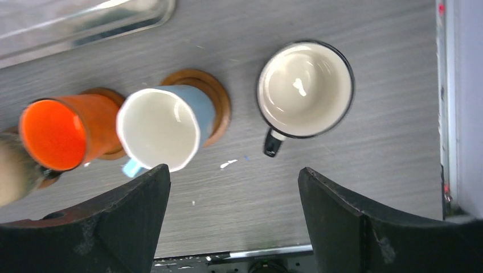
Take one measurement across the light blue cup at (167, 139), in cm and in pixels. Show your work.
Real size ≈ 8.2 cm
Opposite edges: (161, 86), (172, 171)
Size in pixels = √((172 - 161)² + (171 - 86)²) = 86 px
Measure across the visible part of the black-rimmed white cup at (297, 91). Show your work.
Real size ≈ 8.9 cm
Opposite edges: (259, 110), (350, 67)
Size in pixels = √((350 - 259)² + (110 - 67)²) = 101 px
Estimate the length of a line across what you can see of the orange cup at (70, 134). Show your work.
Real size ≈ 8.7 cm
Opposite edges: (67, 96), (73, 168)
Size in pixels = √((73 - 67)² + (168 - 96)²) = 72 px
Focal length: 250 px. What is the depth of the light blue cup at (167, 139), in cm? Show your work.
Distance = focal length × real size / size in pixels = 250 × 8.2 / 86 = 23.8 cm
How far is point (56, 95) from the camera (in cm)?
37.1
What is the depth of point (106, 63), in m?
0.347
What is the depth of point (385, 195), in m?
0.347
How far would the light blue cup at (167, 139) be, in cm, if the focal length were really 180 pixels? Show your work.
Distance = focal length × real size / size in pixels = 180 × 8.2 / 86 = 17.2 cm
